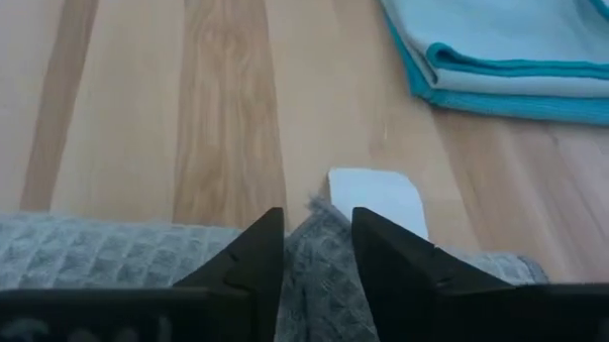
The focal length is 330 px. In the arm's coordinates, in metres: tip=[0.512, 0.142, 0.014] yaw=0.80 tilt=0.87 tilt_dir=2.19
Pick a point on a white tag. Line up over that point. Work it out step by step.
White tag: pixel (375, 198)
Spot straight below the gripper: (298, 240)
Error right in the image ≈ 0.034 m
Error up in the image ≈ 0.020 m
Image right, in the arm's axes = (cos(yaw), sin(yaw)) = (cos(0.80), sin(0.80)) = (0.697, 0.717)
Image up, in the arm's axes = (-sin(yaw), cos(yaw)) = (-0.717, 0.697)
Move = error right × image right + error up × image up = 0.034 × (0.697, 0.717) + 0.020 × (-0.717, 0.697) = (0.009, 0.038) m
Target = tip + move = (0.512, 0.142) + (0.009, 0.038) = (0.521, 0.180) m
Length of the move = √(0.009² + 0.038²) = 0.039 m
Lined up before the move (within 0.02 m)? 0.039 ≥ 0.02, so no
